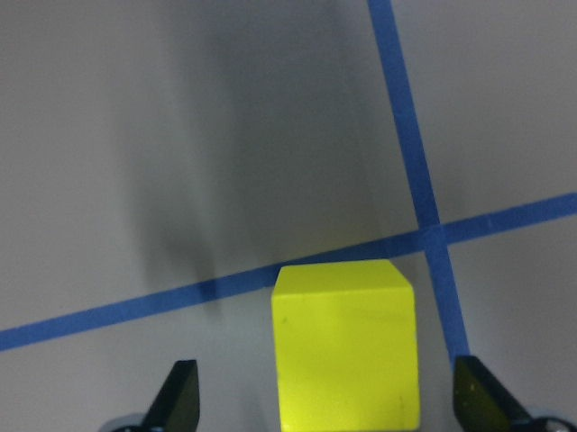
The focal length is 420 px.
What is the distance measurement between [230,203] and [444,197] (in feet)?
0.319

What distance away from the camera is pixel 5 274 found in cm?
19.9

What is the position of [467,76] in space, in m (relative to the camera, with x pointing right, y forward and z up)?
(0.078, 0.184, 0.062)

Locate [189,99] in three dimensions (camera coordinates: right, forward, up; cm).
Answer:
(-4.6, 19.0, 5.4)

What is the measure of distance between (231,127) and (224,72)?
0.025 meters

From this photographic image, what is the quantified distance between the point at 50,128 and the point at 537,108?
0.220 m

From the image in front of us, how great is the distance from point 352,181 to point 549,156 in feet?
0.286

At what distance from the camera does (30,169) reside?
19.5 centimetres

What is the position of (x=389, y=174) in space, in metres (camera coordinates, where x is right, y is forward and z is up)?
(0.044, 0.188, 0.020)

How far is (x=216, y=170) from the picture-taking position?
192 millimetres

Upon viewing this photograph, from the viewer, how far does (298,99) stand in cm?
18.8

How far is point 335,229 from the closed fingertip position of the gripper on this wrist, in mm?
61

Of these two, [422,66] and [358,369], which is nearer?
[358,369]

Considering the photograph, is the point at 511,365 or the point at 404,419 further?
the point at 511,365

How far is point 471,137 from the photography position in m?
0.186

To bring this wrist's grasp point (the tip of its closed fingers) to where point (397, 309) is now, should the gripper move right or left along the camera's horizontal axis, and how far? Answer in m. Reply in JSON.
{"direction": "right", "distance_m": 0.024}

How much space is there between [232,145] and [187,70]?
0.128 feet

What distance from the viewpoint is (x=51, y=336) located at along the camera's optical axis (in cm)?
20.1

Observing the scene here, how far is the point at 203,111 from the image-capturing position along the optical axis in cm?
19.0

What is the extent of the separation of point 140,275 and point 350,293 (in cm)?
10.5

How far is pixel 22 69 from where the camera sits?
0.192 metres

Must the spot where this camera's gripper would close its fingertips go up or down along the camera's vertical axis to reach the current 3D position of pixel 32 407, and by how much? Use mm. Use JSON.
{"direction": "down", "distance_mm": 36}

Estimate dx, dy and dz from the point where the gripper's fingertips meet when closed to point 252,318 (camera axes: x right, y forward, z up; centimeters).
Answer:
(-3.0, 3.6, 1.0)

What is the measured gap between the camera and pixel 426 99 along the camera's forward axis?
0.608 ft

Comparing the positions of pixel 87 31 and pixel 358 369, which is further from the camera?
pixel 87 31
